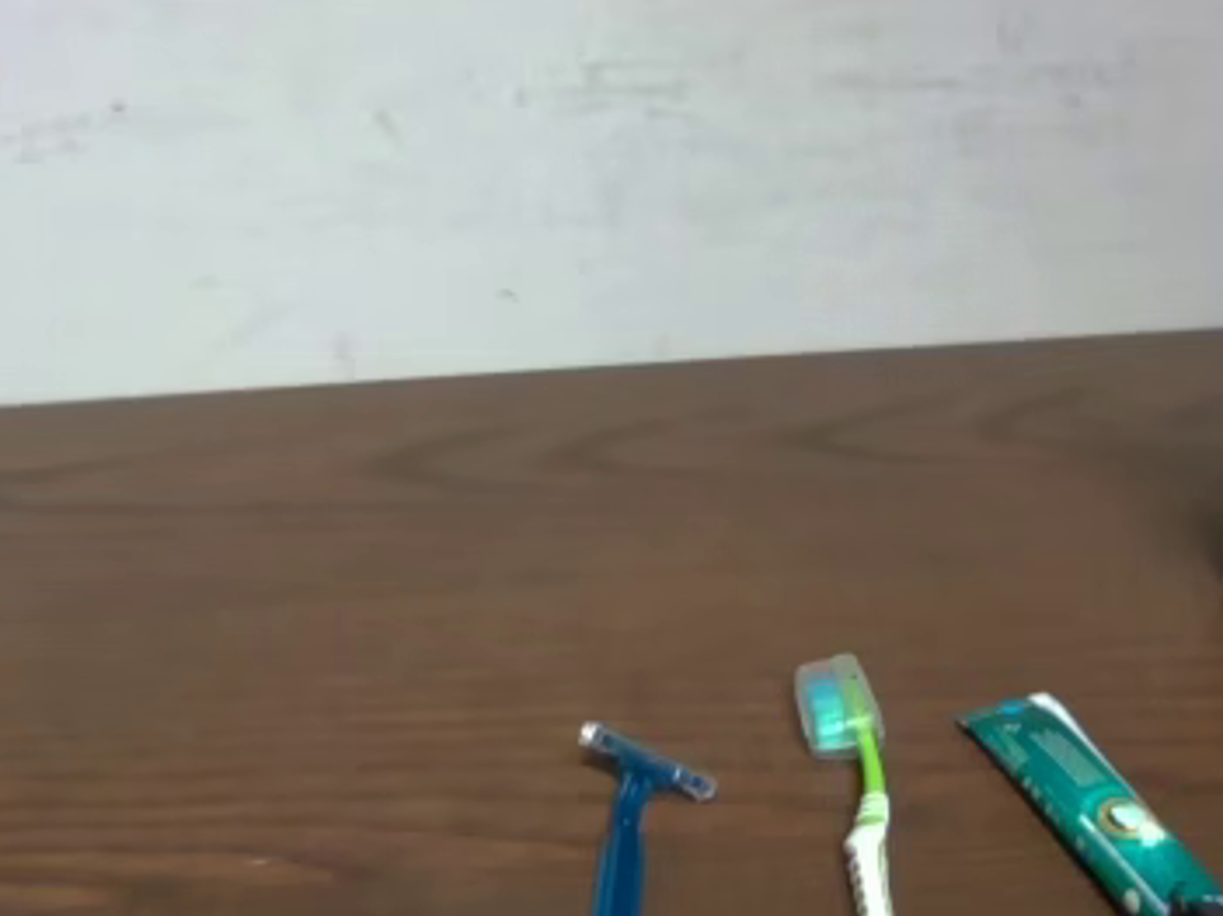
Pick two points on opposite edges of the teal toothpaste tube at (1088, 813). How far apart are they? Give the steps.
True size ~ 2.5 cm
Endpoints: (1061, 837), (1128, 781)
Size in the image = sqrt((1128 - 1061)**2 + (837 - 781)**2) = 87 px
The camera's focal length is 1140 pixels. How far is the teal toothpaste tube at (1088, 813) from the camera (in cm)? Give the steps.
Distance from the camera = focal length * true size / size in the image = 1140 * 2.5 / 87 = 32.8 cm
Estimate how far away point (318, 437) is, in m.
0.559
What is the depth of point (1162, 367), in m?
0.604
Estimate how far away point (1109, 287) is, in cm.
61.9
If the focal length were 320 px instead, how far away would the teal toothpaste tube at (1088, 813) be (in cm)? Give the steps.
Distance from the camera = focal length * true size / size in the image = 320 * 2.5 / 87 = 9.2 cm
